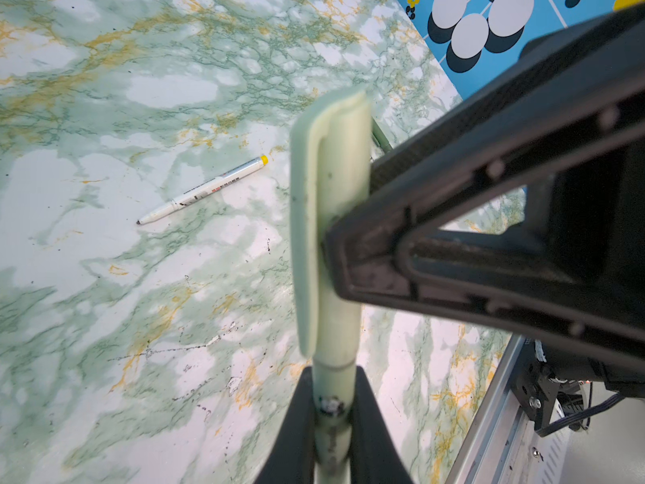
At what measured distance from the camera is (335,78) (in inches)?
15.28

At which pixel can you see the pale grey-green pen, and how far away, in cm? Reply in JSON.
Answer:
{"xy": [330, 440], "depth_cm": 7.7}

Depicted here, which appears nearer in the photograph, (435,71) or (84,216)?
(84,216)

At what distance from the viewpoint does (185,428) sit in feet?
0.646

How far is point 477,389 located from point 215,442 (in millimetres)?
292

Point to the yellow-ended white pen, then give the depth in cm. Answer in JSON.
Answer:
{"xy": [200, 191], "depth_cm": 24.1}

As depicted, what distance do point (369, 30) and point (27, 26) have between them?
1.526 ft

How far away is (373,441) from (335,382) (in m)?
0.015

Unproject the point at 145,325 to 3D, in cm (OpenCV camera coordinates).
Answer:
(-12.9, 5.6, 20.3)

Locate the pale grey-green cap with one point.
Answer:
(341, 167)

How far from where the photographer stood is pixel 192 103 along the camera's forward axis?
27.2cm

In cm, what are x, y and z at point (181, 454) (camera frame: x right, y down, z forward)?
(-9.5, 13.3, 19.2)

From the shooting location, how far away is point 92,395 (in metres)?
0.181

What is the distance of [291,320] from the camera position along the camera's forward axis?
252mm

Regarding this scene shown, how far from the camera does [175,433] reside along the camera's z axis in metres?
0.194

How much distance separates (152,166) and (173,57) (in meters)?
0.126

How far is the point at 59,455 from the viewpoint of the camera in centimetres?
16.8

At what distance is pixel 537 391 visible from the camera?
0.356m

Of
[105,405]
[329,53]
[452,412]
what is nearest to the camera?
[105,405]
